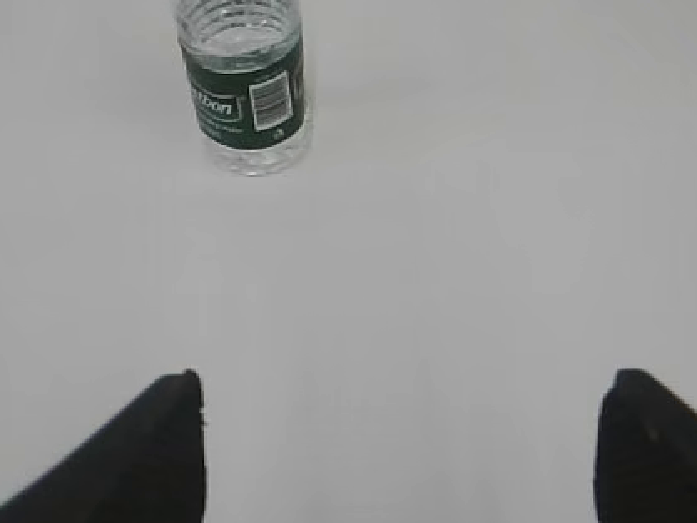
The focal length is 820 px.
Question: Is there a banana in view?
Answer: no

